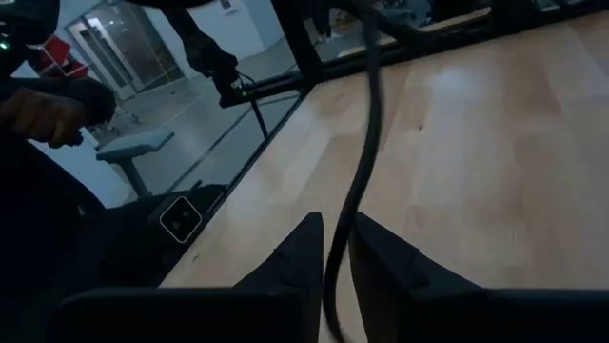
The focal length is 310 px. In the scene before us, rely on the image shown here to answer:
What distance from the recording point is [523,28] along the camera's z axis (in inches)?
18.23

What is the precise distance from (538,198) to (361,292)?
21.6cm

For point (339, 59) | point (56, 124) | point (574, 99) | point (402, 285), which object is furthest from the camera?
point (339, 59)

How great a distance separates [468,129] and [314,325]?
1.057 ft

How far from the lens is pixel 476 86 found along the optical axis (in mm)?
395

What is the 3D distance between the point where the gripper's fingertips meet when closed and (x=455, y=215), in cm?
18.0

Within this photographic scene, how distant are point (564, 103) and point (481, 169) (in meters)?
0.12

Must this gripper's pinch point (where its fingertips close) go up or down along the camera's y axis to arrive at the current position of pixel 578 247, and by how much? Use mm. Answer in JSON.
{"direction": "down", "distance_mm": 28}

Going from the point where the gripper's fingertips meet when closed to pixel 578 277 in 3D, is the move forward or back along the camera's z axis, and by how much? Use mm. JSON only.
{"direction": "forward", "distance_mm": 72}

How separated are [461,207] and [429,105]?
7.57 inches

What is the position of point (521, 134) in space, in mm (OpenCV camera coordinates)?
(205, -37, 293)

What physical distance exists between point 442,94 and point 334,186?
0.20m

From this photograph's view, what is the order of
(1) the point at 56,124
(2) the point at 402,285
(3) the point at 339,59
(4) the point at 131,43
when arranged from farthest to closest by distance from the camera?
(4) the point at 131,43 → (3) the point at 339,59 → (1) the point at 56,124 → (2) the point at 402,285

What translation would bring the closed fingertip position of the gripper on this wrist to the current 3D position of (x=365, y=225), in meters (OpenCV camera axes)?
(0.007, -0.003, -0.018)

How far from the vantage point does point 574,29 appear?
16.20 inches

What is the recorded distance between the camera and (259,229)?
0.34m

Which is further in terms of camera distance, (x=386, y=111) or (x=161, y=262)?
(x=386, y=111)

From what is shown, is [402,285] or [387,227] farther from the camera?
[387,227]

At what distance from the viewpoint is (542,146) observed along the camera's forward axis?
27.2 centimetres

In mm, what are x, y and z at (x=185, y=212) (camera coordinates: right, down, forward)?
(-143, 46, 363)

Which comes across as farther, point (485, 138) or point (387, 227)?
point (485, 138)

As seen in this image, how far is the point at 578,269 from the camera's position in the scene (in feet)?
0.61

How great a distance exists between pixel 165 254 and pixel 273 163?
0.601ft

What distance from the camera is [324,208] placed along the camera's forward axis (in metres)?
0.32

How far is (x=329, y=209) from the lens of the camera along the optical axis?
318mm

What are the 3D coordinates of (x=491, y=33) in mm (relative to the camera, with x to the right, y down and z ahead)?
(290, -220, 484)

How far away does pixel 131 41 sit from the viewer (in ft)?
14.74
